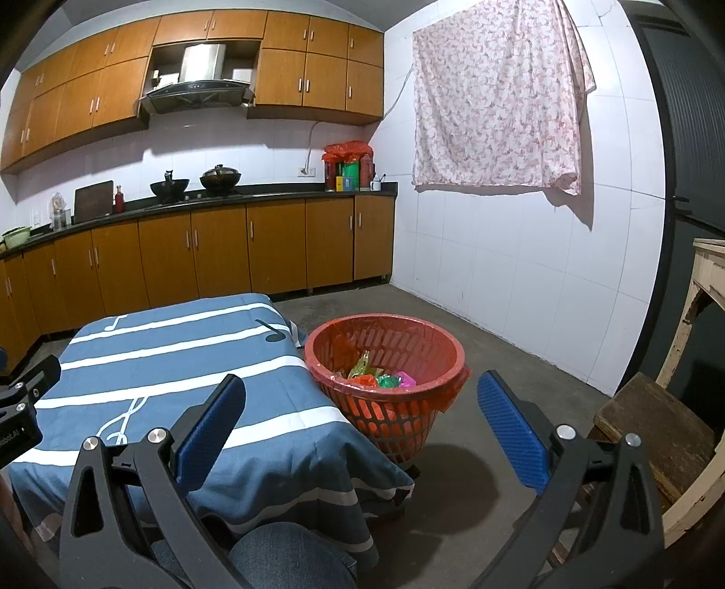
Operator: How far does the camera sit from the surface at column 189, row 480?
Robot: around 5.7cm
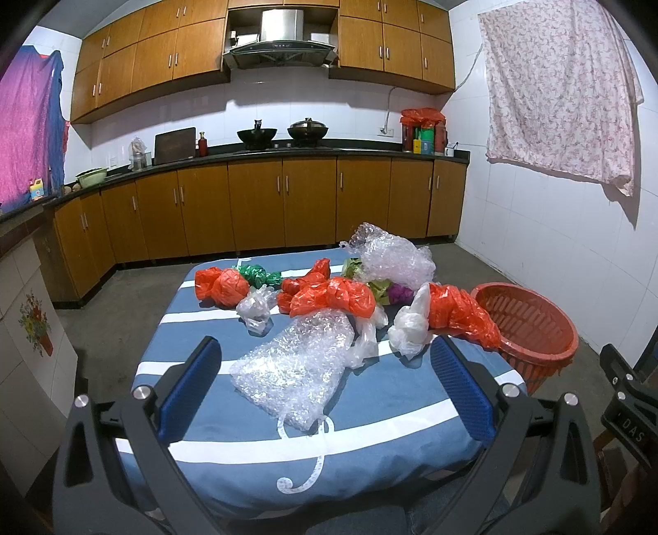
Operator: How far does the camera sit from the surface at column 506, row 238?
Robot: around 150.5cm
